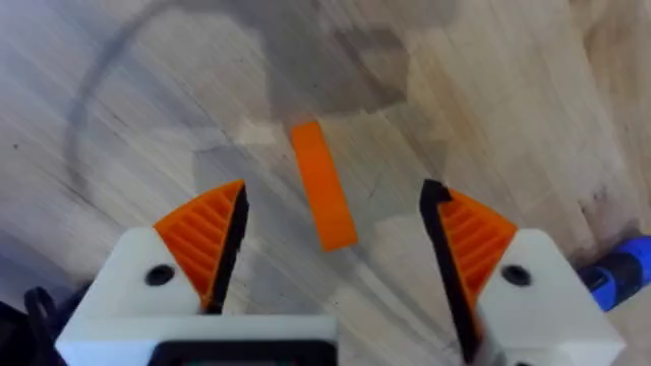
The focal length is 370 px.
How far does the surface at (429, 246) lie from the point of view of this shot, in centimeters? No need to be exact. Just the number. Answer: 32
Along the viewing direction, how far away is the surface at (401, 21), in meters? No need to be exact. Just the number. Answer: 0.23
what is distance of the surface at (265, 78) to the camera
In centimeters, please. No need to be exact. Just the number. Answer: 24
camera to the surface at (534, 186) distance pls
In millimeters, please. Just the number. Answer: 312
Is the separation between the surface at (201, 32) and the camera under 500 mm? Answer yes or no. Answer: Yes.
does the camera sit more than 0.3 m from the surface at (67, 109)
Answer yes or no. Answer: No.
